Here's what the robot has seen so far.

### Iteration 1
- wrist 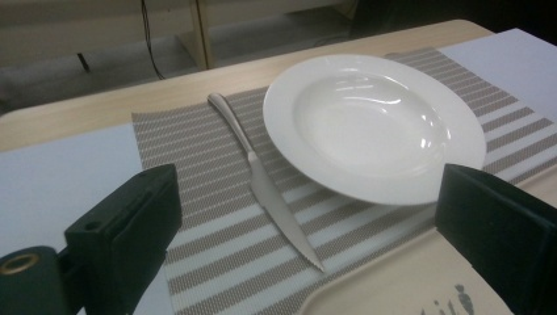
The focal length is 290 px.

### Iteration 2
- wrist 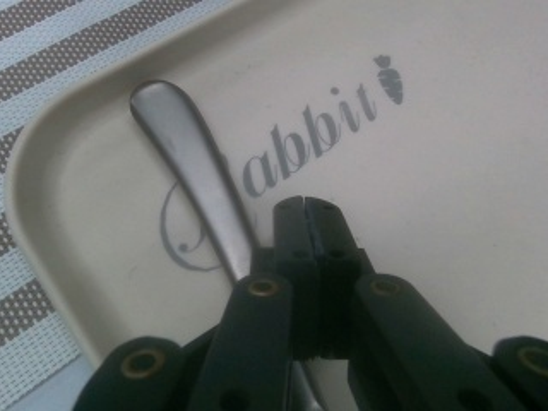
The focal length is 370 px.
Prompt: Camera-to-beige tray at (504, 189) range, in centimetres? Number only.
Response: 12.9

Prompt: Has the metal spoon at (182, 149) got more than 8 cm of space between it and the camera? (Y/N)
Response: Y

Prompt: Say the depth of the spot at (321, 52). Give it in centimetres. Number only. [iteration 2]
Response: 13.4

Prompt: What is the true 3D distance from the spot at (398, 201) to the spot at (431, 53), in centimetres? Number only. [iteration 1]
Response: 32.0

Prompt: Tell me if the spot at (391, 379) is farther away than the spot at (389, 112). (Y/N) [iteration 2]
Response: N

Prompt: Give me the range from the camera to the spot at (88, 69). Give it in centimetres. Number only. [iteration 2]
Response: 12.6

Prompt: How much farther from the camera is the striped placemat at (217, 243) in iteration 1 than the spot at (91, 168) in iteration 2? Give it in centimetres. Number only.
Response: 10.8

